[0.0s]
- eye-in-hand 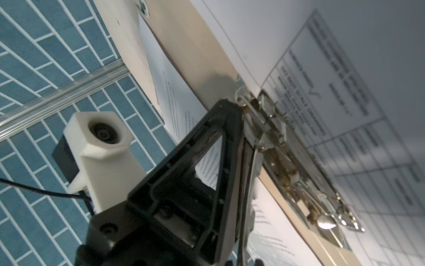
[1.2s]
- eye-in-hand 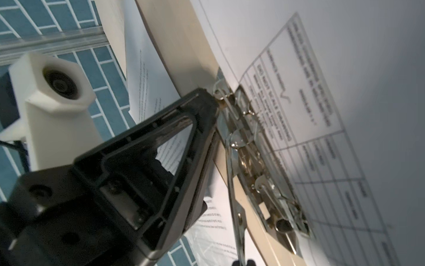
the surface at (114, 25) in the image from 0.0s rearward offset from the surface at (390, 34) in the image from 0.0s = 323 mm
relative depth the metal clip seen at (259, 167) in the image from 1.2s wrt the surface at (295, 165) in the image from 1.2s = 24 mm
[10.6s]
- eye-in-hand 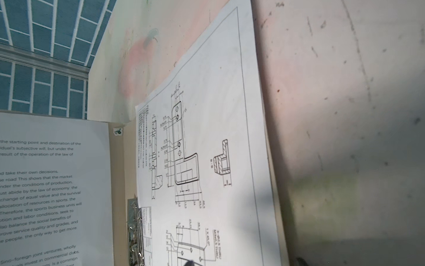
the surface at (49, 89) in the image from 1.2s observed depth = 144 mm
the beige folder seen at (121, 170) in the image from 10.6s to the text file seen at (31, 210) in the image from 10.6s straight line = 90 mm
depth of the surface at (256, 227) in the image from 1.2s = 123 mm
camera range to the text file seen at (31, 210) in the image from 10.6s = 232 mm
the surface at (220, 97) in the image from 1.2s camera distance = 104 mm
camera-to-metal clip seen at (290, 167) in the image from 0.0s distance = 97 mm
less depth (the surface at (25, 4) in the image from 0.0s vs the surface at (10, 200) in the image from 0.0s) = the surface at (25, 4) in the image from 0.0s
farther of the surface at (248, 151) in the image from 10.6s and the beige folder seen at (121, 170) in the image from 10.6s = the beige folder seen at (121, 170) in the image from 10.6s
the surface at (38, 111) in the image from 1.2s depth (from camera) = 144 mm
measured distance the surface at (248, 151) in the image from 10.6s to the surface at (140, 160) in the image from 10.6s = 181 mm
